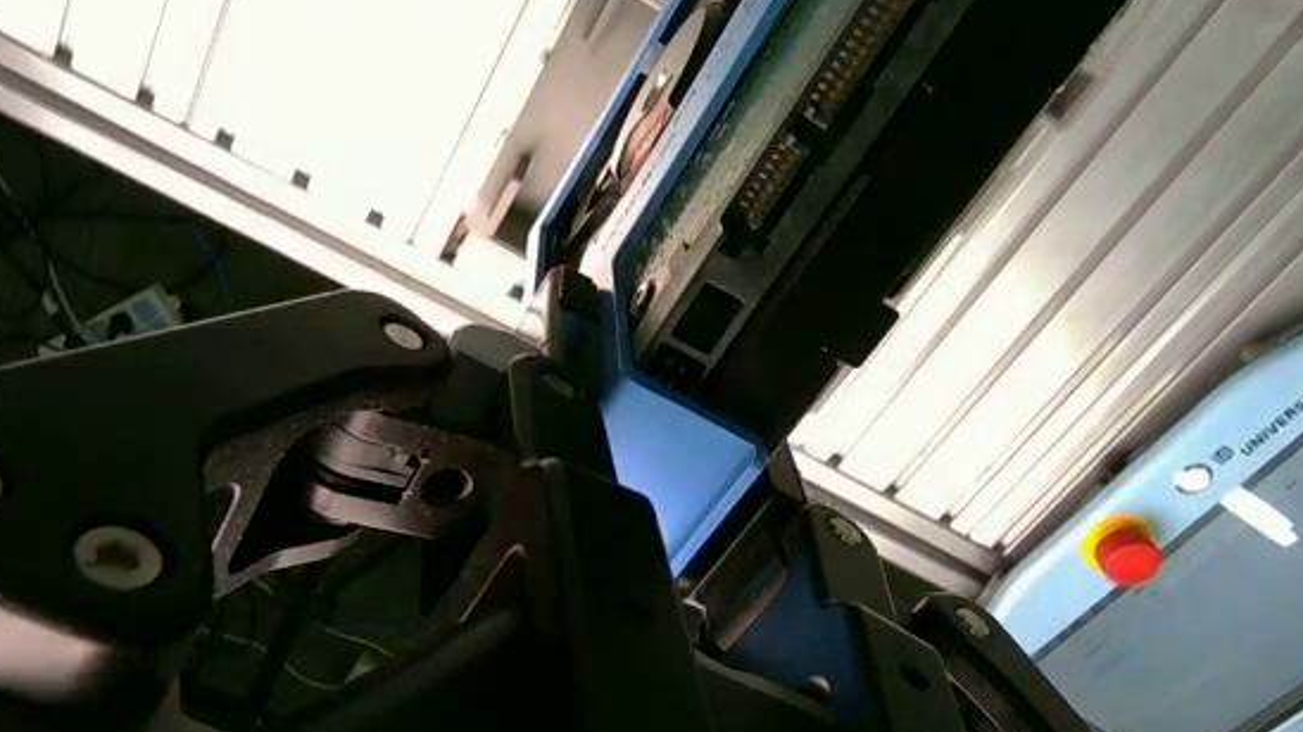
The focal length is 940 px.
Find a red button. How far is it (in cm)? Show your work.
Position in the image: (1130, 557)
Endpoints: (1116, 531), (1142, 584)
Size in the image = √((1142 - 1116)² + (584 - 531)²) = 59 px
Real size ≈ 3.1 cm
Distance from the camera = focal length · real size / size in the image = 940 · 3.1 / 59 = 49.4 cm
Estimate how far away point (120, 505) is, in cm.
7.3
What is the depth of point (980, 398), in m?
0.50
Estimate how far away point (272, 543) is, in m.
0.10
